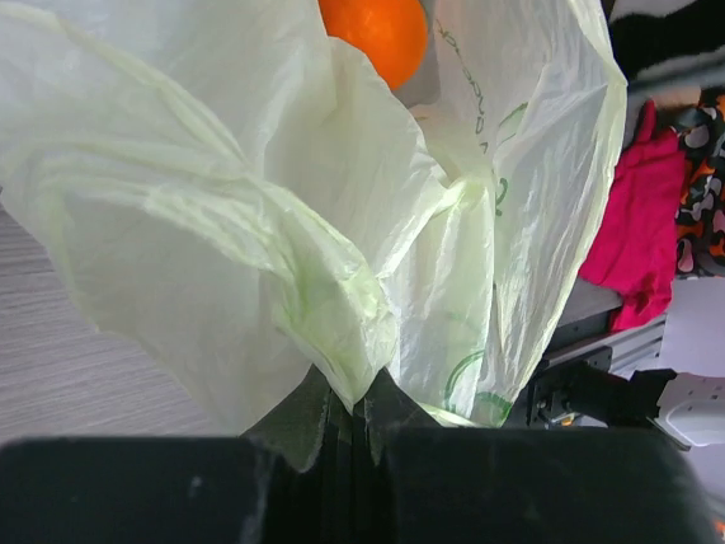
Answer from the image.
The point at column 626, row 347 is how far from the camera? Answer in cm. 77.0
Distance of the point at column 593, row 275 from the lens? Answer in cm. 62.0
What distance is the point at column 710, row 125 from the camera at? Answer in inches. 24.6
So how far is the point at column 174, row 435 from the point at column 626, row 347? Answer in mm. 698
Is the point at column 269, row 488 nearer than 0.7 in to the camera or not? No.
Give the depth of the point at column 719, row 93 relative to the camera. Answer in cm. 60.8
